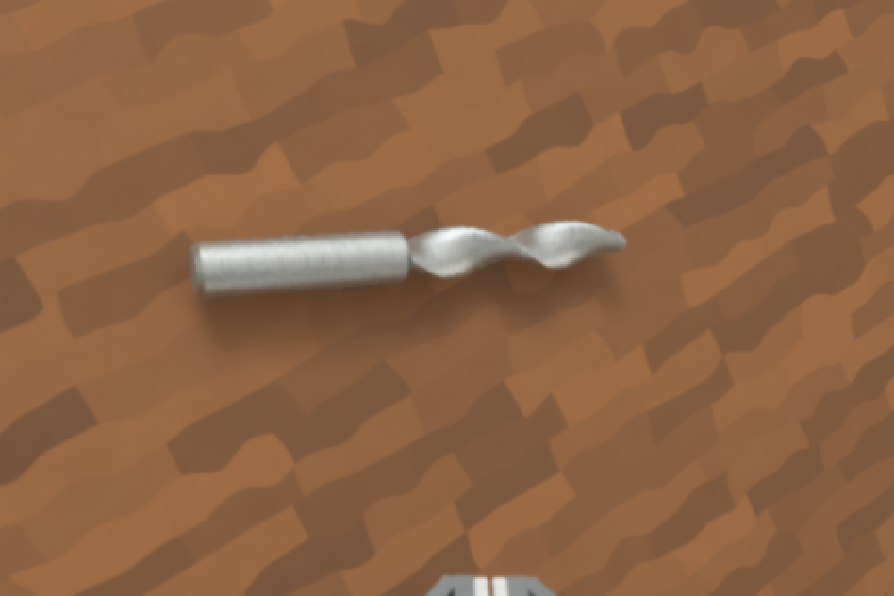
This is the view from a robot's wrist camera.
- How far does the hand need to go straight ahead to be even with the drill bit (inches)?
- About 3.5 inches.
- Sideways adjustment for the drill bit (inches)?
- 0.8 inches to the left.
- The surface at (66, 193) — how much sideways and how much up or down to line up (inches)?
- 3.4 inches to the left and 1.6 inches up.
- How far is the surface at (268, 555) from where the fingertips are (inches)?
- About 3.4 inches.
